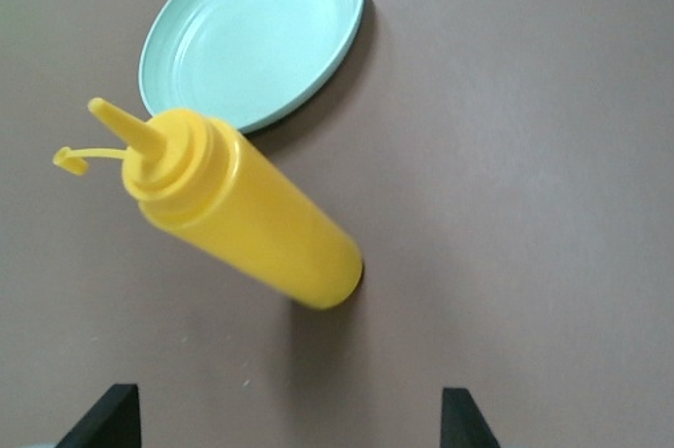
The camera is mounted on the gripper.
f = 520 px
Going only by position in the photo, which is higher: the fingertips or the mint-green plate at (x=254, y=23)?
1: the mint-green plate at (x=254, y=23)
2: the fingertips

1

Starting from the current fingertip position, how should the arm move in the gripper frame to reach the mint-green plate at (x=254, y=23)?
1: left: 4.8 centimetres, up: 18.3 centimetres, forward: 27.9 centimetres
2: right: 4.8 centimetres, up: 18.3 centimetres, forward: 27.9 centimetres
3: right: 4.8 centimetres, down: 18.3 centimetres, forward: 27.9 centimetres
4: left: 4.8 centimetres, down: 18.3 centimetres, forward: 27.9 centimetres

1

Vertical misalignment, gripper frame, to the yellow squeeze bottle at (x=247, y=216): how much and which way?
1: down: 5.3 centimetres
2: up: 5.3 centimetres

2

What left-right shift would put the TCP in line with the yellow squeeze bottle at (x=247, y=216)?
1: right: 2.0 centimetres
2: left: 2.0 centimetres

2

